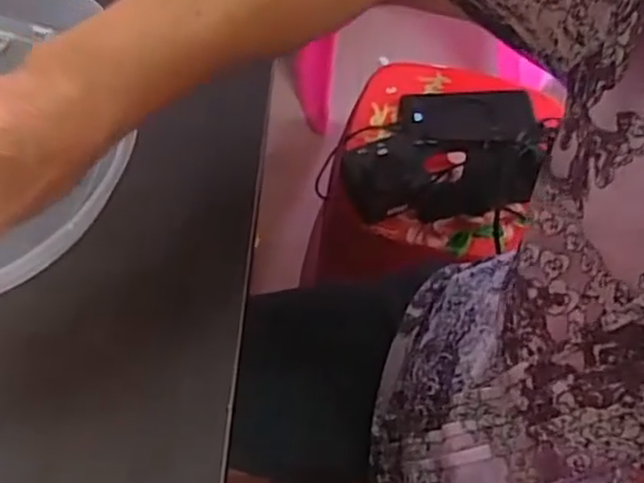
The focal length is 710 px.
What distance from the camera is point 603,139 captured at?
0.267 meters

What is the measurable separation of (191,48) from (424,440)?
0.256 m

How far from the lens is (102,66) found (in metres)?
0.289

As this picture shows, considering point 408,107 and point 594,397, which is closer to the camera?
point 594,397

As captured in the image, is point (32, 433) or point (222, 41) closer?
point (222, 41)

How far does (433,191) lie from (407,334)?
0.273m

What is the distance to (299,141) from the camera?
4.496 ft

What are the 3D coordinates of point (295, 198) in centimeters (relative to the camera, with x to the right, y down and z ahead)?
(-5.1, -8.5, 140.6)

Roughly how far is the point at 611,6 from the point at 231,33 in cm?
15.9

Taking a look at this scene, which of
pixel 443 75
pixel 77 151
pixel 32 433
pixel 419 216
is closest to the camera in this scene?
pixel 77 151

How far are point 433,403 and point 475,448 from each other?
0.054m

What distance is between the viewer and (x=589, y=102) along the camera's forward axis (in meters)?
0.272

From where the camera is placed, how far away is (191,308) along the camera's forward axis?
1.426 feet

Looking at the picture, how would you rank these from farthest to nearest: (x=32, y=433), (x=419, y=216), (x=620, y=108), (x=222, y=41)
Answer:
(x=419, y=216)
(x=32, y=433)
(x=222, y=41)
(x=620, y=108)

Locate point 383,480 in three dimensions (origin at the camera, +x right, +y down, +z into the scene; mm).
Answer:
(42, 164, 479)

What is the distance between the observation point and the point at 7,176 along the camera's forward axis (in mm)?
264

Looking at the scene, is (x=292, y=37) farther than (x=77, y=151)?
Yes

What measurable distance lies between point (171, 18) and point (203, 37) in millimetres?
15

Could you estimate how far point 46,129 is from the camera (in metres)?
0.272

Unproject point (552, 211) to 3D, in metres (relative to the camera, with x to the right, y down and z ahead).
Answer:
(0.101, -0.013, 0.306)

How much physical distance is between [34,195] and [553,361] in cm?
22.3

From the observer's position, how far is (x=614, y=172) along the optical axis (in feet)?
0.876

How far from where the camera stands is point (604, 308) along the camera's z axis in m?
0.284
